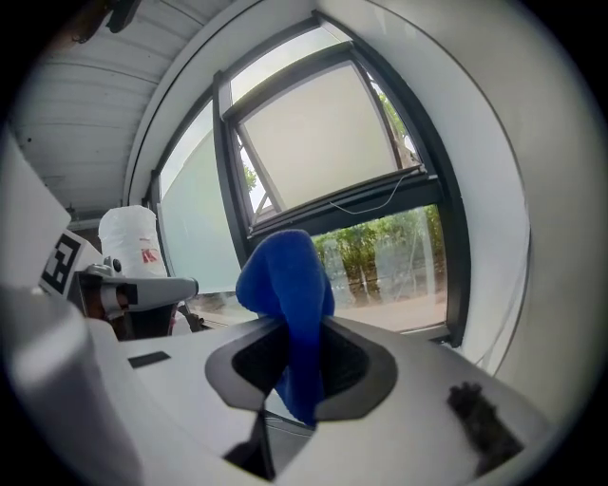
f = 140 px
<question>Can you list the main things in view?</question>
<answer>Gripper jaws, blue fabric item, window, plants outside, white bag-like object</answer>
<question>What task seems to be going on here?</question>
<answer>Picking up or moving blue fabric</answer>
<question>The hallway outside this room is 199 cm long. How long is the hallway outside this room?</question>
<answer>The hallway outside this room is 199 cm long.</answer>
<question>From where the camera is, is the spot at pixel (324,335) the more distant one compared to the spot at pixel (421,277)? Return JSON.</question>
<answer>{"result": false}</answer>
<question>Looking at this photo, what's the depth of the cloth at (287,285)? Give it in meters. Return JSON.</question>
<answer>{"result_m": 0.091}</answer>
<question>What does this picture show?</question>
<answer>A fisheye view shows a gripper holding a piece of blue fabric in front of a dark-framed window with greenery outside.</answer>
